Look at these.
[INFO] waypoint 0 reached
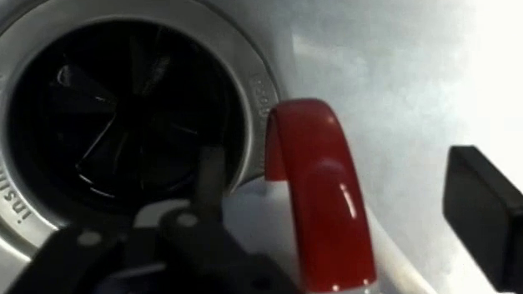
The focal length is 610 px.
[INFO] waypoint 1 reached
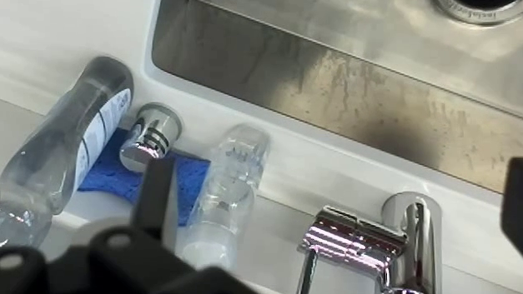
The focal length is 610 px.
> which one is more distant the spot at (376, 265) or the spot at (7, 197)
The spot at (376, 265)
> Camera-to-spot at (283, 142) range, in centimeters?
~56.3 cm
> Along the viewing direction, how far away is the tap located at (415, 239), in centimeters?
~53.1 cm
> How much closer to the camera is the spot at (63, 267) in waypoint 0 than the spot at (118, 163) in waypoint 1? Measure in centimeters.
43.7 cm
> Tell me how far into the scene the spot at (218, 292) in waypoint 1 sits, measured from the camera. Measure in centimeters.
~9.5 cm
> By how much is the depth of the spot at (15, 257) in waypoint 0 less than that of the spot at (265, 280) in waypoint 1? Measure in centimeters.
31.2 cm
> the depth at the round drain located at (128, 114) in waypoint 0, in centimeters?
~22.2 cm
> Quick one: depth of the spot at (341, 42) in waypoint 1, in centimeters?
~68.4 cm
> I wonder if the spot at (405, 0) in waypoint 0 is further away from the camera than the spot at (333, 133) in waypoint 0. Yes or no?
Yes
